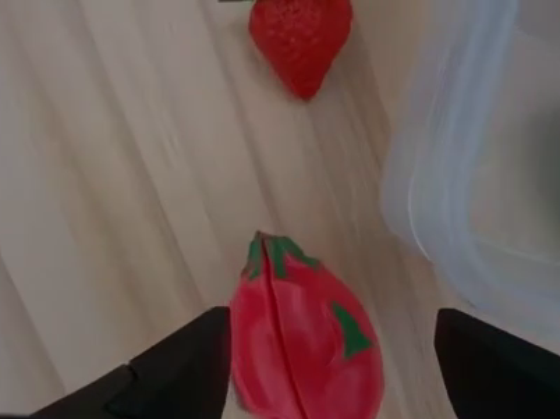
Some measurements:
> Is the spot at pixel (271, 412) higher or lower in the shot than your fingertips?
Lower
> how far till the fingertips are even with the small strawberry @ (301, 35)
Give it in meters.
Approximately 0.052 m
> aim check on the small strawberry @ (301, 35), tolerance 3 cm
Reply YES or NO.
NO
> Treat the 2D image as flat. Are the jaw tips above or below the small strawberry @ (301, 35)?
Below
